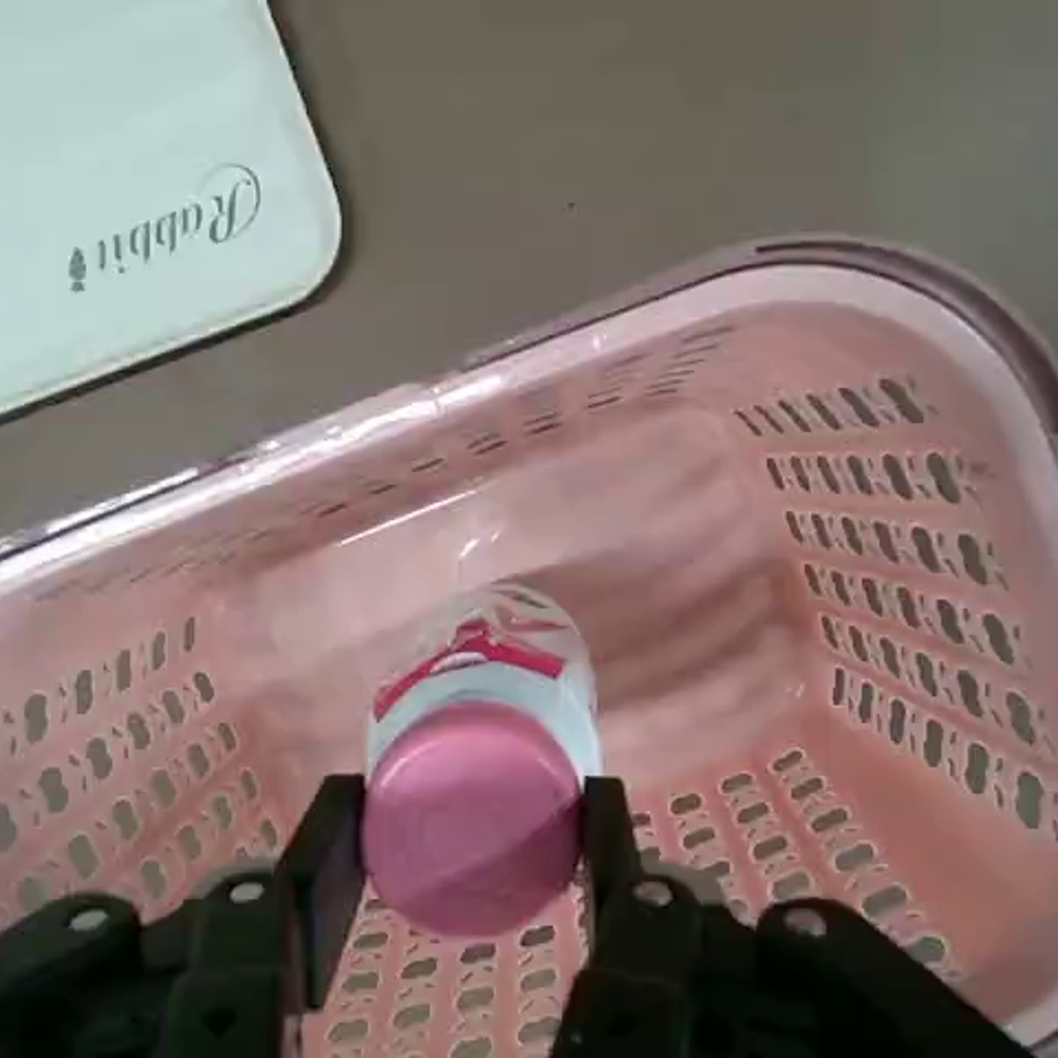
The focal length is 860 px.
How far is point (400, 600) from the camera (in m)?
0.354
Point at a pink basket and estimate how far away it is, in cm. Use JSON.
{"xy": [799, 479], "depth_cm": 30.1}
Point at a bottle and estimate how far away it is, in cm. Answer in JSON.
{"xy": [481, 737], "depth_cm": 14.0}
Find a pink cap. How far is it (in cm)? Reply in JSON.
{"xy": [477, 792], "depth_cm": 13.9}
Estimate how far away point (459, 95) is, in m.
0.338
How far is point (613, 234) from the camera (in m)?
0.344
